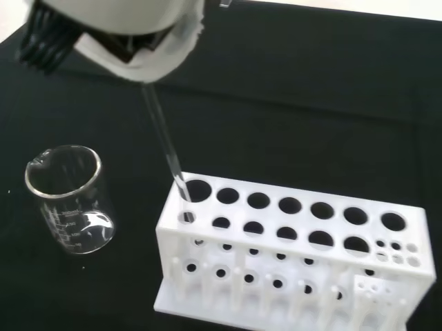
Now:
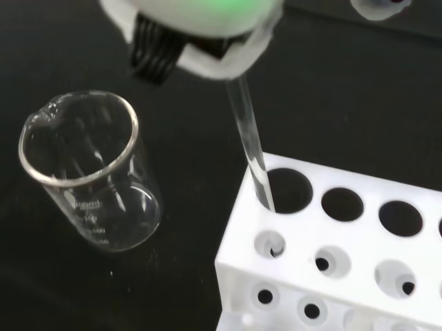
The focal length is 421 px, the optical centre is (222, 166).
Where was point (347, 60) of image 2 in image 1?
[236, 126]
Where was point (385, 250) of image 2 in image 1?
[249, 215]
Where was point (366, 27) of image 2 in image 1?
[247, 105]
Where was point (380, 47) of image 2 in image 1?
[257, 117]
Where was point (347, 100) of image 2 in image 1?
[237, 150]
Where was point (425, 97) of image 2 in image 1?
[286, 146]
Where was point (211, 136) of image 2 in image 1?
[147, 177]
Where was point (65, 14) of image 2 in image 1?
[29, 102]
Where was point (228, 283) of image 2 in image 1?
[165, 246]
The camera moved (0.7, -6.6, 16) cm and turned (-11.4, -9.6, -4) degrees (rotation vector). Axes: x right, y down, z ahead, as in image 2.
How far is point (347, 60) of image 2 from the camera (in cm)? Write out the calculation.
Match in image 1: (236, 126)
Lens distortion: small
Without the rotation = (236, 126) rotated by (11.4, 9.6, 4) degrees = (316, 40)
Shift in x = 316 - 347 = -31 px
Pixels from centre = 316 - 222 = 94 px
Depth = (focal length * move right - pixels from centre * move ahead) / shift = (421 * 0.7 - 94 * 16) / (-31) = (294.7 - 1504) / (-31) = -1209.3 / (-31) = 39.0 cm
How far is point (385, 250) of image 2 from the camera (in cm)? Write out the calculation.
Match in image 1: (249, 215)
Lens distortion: small
Without the rotation = (249, 215) rotated by (11.4, 9.6, 4) degrees = (321, 135)
Shift in y = 135 - 250 = -115 px
Pixels from centre = 135 - 166 = -31 px
Depth = (focal length * move down - pixels from centre * move ahead) / shift = (421 * (-6.6) - (-31) * 16) / (-115) = (-2778.6 - (-496)) / (-115) = -2282.6 / (-115) = 19.8 cm
